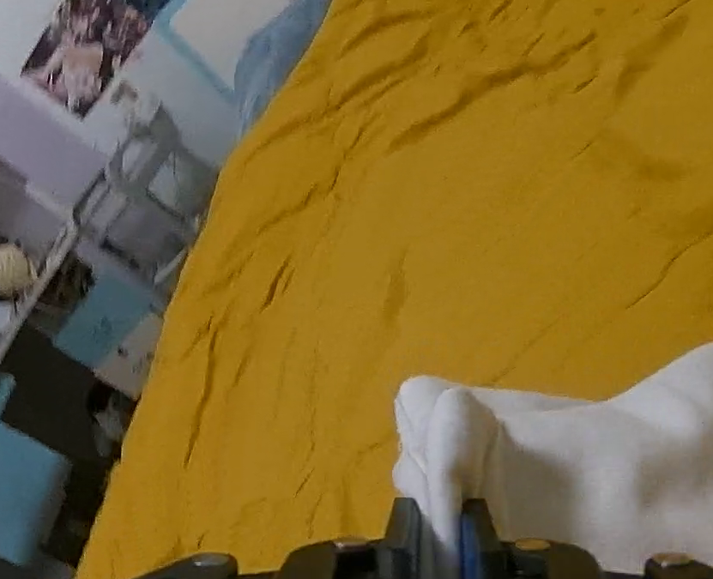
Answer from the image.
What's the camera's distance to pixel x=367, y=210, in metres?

~0.804 metres

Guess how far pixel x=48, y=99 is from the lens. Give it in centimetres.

~193.9 centimetres

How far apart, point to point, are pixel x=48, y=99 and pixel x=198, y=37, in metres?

~0.617 metres

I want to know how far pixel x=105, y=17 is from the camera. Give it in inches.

~68.7 inches

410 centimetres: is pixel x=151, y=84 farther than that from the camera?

no

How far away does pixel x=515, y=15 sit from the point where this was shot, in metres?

~0.890 metres

